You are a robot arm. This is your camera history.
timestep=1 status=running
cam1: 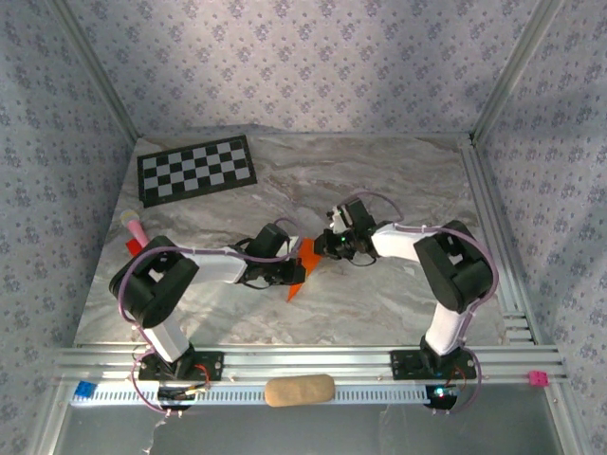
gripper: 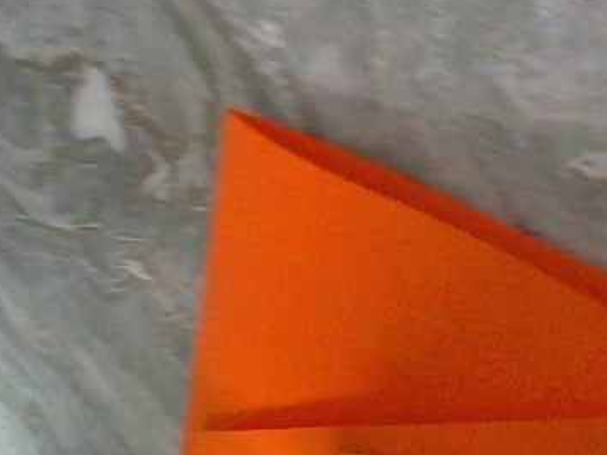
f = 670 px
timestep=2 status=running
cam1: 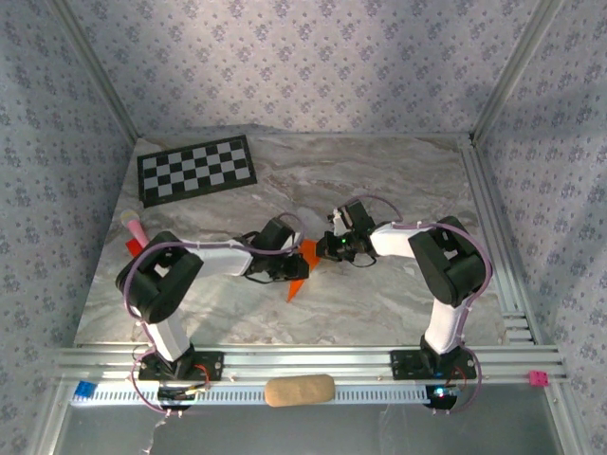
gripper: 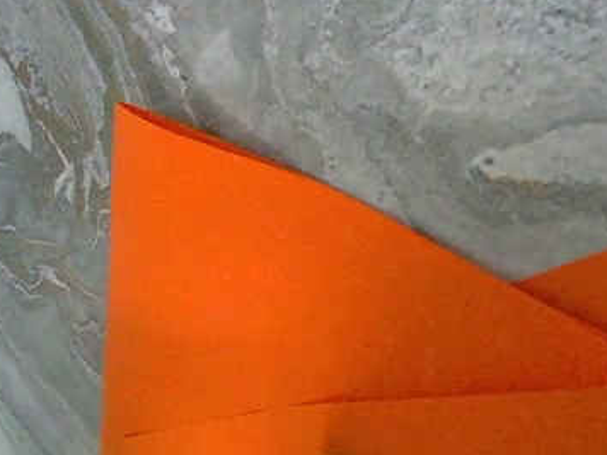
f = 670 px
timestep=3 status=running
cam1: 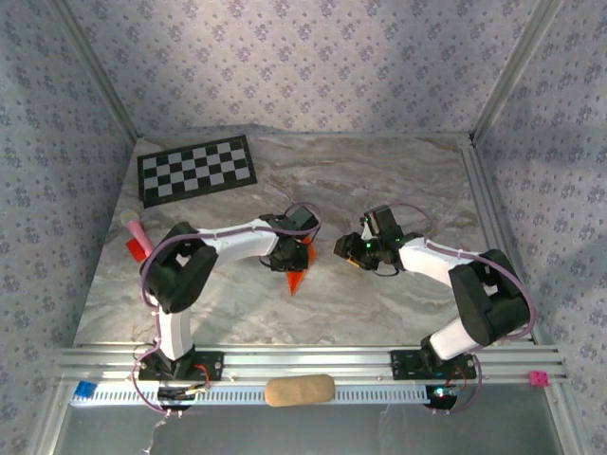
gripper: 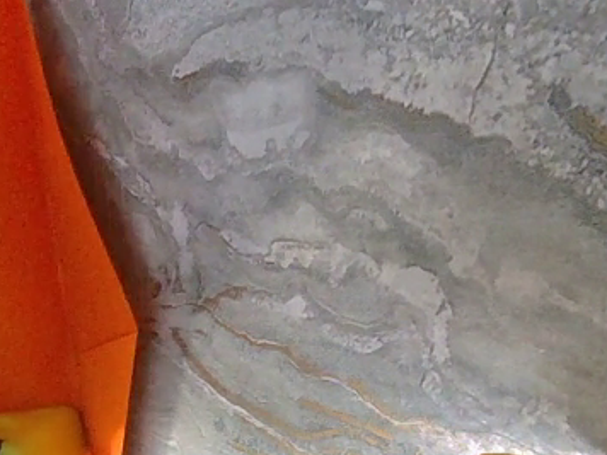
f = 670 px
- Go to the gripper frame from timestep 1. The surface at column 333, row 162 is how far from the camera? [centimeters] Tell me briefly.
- I'd say 10.3 cm.
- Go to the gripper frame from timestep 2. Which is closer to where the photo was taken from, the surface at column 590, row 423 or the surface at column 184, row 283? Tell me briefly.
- Closer: the surface at column 590, row 423
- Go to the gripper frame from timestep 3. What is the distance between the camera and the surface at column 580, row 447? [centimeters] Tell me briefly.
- 10.1 cm or so.
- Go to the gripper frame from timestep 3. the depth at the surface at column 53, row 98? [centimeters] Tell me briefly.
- It's 17.4 cm away.
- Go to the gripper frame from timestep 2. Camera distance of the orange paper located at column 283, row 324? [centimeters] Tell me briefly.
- Close to 9.2 cm.
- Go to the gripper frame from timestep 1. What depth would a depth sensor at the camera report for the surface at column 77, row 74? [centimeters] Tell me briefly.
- That's 15.6 cm.
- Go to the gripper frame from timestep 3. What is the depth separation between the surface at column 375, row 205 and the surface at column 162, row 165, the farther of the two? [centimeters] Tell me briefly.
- The surface at column 162, row 165 is 3.5 cm farther back.
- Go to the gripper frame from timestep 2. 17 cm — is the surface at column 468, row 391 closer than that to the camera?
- Yes
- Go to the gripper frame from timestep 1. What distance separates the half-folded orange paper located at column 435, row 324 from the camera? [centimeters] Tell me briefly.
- I'd say 8.0 cm.
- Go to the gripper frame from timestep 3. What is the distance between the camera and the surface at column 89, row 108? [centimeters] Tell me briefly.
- Somewhere near 16.4 cm.
